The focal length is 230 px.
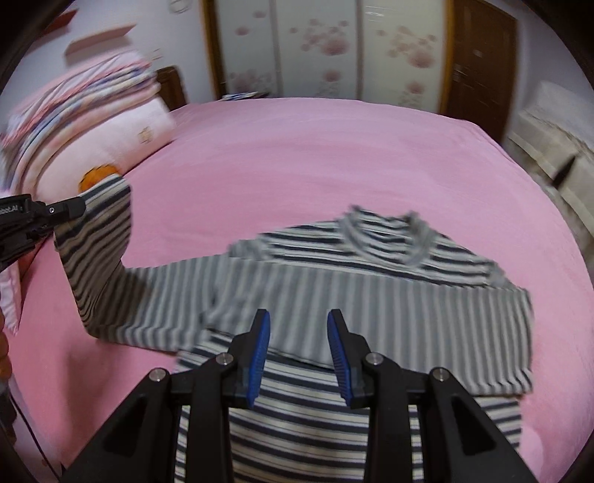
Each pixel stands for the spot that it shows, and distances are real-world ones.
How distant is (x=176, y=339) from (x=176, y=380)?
20.1cm

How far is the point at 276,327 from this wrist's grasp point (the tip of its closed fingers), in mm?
120

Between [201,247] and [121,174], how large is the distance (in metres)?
0.604

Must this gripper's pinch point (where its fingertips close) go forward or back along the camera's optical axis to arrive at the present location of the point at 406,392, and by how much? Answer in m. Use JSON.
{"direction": "back", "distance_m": 0.072}

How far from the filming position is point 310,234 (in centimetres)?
32.4

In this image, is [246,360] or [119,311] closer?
[246,360]

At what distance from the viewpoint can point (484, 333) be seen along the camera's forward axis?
0.204 meters

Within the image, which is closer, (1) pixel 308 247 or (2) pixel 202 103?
(1) pixel 308 247

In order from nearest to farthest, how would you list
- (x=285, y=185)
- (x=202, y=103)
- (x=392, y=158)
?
(x=285, y=185), (x=392, y=158), (x=202, y=103)

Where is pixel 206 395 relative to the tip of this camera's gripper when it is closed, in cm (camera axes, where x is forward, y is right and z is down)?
(-7.1, -3.0, 0.8)

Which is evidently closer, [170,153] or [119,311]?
[119,311]

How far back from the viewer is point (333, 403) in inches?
7.21

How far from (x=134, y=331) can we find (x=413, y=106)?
216.4cm

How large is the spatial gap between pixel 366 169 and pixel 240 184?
0.280 m

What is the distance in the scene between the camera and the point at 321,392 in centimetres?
19.1

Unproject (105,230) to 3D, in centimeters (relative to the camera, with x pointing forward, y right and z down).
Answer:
(15.6, -18.2, -2.3)

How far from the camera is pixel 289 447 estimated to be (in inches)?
6.13

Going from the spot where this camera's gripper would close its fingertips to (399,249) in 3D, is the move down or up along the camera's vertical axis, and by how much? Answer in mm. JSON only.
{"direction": "up", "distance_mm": 44}

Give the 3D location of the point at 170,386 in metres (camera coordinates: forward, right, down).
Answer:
(0.061, -0.046, 0.047)

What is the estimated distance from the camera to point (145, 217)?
16.29 inches

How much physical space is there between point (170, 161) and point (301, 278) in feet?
2.108

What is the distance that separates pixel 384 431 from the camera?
0.044 meters

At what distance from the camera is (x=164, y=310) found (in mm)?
258

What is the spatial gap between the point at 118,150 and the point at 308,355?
821 mm

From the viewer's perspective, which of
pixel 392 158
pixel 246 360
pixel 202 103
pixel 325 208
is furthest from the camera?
pixel 202 103

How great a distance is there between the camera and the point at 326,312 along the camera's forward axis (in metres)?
0.246

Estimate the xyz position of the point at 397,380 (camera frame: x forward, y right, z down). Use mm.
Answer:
(64, 33, 42)
